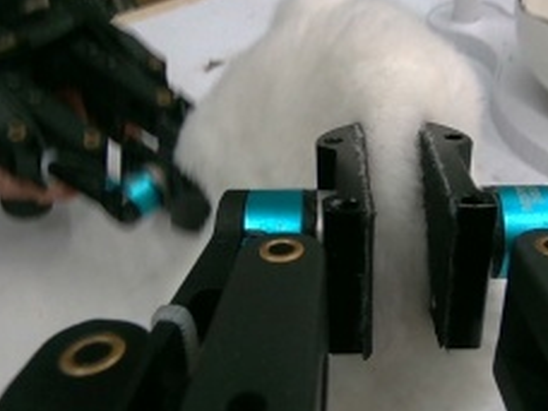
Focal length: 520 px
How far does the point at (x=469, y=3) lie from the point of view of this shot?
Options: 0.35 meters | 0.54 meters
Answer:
0.35 meters
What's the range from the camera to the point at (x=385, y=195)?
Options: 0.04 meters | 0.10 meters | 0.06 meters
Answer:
0.10 meters
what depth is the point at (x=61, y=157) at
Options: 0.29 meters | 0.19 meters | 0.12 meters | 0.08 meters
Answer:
0.19 meters
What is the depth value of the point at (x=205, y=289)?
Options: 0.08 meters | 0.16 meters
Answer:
0.08 meters
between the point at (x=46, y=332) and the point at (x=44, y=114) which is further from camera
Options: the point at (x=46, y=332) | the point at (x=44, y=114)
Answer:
the point at (x=46, y=332)
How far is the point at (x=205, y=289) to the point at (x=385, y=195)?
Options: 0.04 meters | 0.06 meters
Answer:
0.04 meters
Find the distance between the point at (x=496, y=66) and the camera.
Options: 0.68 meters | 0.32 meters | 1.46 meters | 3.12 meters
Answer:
0.32 meters
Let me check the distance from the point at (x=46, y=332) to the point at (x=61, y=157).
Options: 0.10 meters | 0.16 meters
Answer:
0.10 meters
